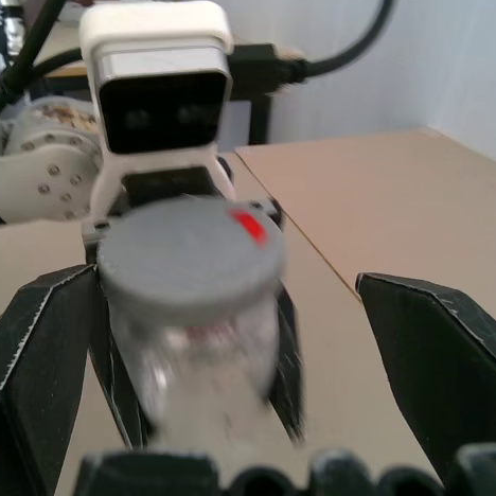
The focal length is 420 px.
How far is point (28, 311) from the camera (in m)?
0.070
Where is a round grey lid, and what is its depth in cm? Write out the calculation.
Location: (186, 260)
Edges: (99, 261), (284, 261)
Apparent size = 284 - 99 = 185 px
Physical size ≈ 4.5 cm
Distance = focal length × physical size / apparent size = 420 × 4.5 / 185 = 10.2 cm
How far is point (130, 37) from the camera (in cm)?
12.2
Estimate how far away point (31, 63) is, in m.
0.141
